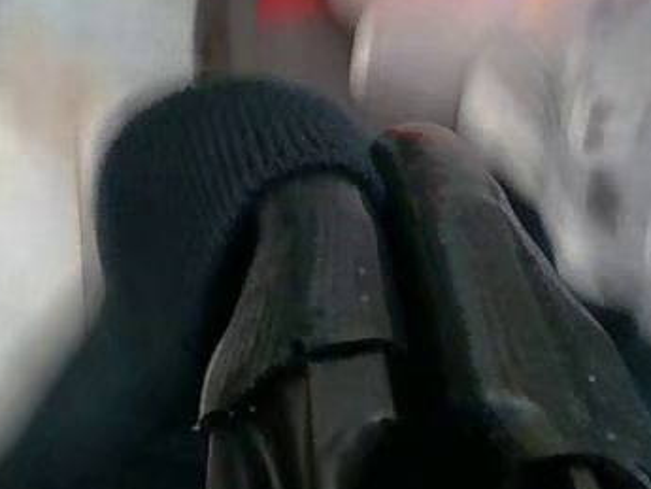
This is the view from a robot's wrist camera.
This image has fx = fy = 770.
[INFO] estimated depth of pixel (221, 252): 8 cm
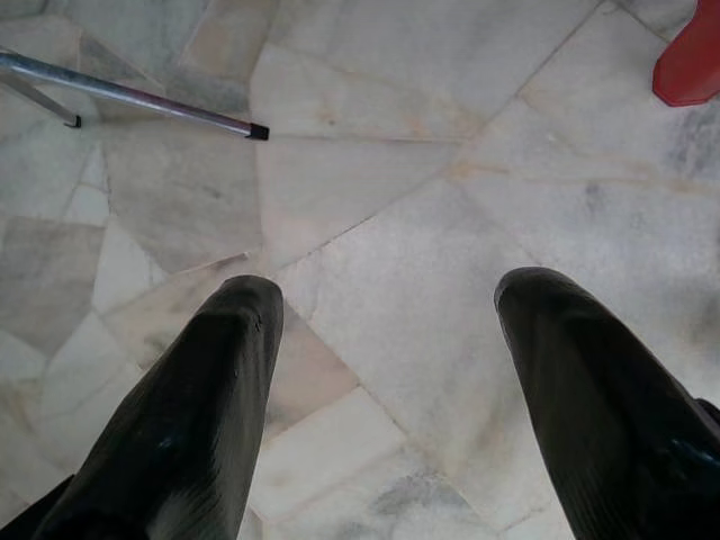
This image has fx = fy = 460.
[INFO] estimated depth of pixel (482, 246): 68 cm
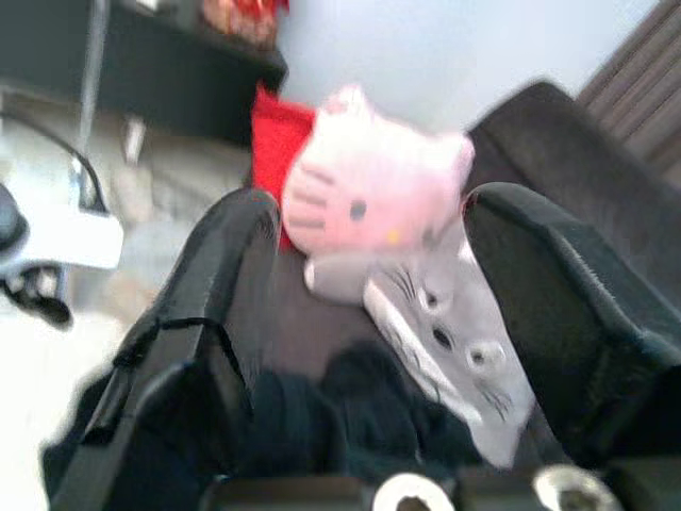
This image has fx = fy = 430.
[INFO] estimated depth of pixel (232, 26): 116 cm
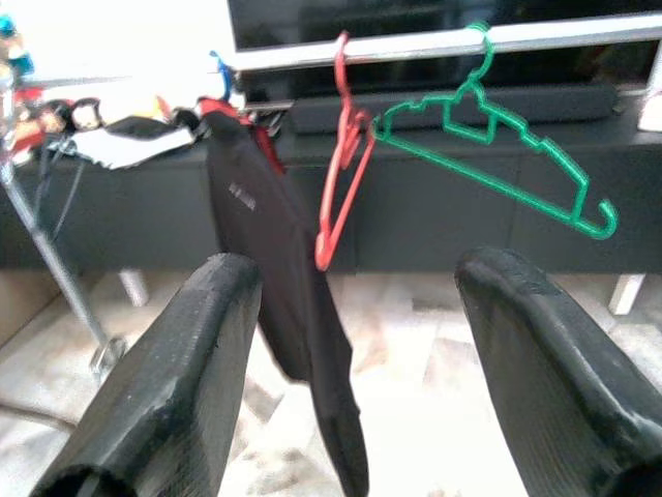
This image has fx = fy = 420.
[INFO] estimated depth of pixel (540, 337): 7 cm
